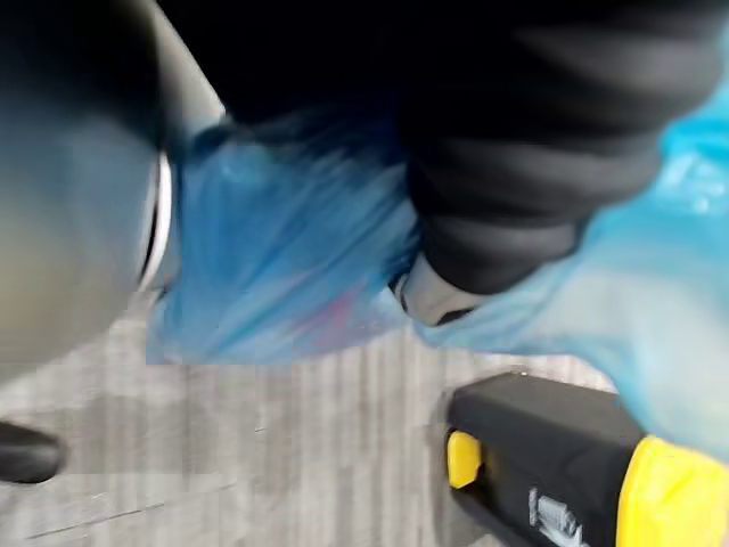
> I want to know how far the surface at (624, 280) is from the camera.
7.5 cm.
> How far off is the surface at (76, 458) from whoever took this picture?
46.8 cm.
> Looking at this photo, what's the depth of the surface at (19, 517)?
43.5 cm.
